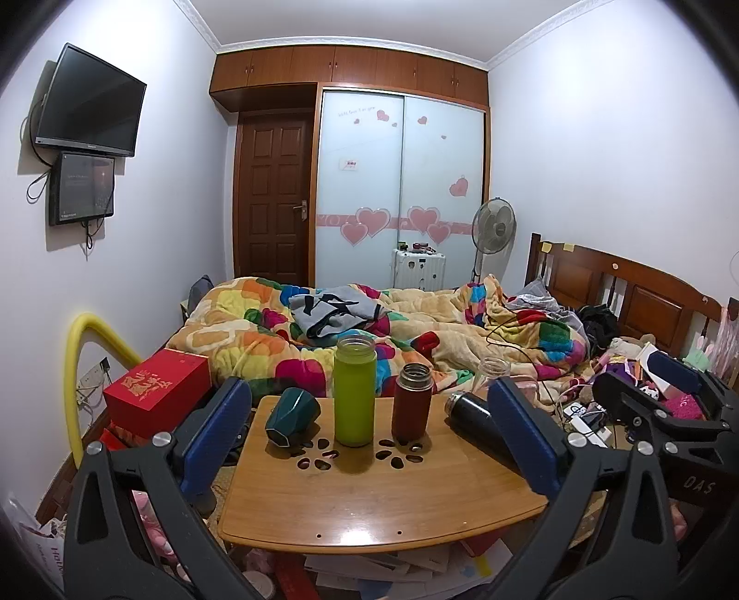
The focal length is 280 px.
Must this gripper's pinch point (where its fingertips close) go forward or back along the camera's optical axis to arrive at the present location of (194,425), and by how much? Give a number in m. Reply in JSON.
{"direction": "back", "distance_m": 0.052}

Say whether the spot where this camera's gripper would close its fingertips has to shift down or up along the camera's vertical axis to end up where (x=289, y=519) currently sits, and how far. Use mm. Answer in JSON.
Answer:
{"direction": "down", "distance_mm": 244}

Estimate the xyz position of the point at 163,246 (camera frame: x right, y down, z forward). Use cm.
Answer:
(-140.1, -34.9, 153.5)

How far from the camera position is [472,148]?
220.3 centimetres

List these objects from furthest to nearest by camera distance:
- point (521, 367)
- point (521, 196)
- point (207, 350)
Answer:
point (521, 196), point (521, 367), point (207, 350)

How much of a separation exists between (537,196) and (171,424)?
2227 millimetres

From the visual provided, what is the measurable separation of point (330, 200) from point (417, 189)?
75.0 cm

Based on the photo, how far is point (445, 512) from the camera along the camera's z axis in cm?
28.6

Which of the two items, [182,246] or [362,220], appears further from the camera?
[362,220]

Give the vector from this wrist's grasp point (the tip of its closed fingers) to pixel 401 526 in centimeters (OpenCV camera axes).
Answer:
(4.0, 25.0, 13.7)

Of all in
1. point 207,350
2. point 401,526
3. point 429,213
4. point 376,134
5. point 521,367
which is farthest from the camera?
point 429,213

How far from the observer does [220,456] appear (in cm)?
8.3

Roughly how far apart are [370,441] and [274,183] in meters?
2.84

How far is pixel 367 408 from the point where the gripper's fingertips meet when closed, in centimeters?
29.9

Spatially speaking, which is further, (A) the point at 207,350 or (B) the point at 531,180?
(B) the point at 531,180

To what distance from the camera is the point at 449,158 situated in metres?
2.22

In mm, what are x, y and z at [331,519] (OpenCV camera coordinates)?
(-48, 279, 275)

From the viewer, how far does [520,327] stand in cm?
93.7

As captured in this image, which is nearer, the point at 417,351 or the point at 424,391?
the point at 424,391

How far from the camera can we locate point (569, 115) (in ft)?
3.80

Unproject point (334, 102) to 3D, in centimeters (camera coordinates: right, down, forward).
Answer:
(-30.3, -165.6, 197.4)

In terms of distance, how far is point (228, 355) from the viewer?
2.222ft

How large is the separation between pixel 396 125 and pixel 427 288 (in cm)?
141.5

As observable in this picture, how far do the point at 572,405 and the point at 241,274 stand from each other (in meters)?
3.09

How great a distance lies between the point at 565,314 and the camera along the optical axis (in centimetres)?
92.3

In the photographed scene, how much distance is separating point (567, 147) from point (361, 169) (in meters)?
1.61

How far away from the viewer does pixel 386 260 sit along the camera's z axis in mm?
2439
